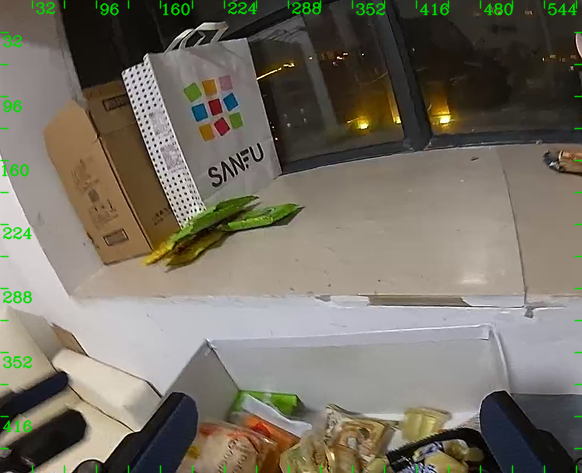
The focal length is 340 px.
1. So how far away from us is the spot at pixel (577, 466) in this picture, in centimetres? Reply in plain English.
The spot at pixel (577, 466) is at a depth of 4.7 cm.
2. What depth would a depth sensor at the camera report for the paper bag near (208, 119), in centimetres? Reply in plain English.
The paper bag near (208, 119) has a depth from the camera of 72.7 cm.
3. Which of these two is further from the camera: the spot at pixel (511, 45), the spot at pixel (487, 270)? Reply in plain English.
As for the spot at pixel (511, 45) and the spot at pixel (487, 270), the farther away is the spot at pixel (511, 45).
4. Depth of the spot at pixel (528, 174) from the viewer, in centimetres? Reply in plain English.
The depth of the spot at pixel (528, 174) is 43.4 cm.
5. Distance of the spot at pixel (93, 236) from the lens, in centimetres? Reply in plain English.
The spot at pixel (93, 236) lies at roughly 76.9 cm from the camera.
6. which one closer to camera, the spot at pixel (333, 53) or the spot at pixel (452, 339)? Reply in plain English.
Of the two, the spot at pixel (333, 53) and the spot at pixel (452, 339), the one nearest the camera is the spot at pixel (452, 339).
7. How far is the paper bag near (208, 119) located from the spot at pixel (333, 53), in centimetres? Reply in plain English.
The spot at pixel (333, 53) lies at a distance from the paper bag near (208, 119) of about 32.7 cm.
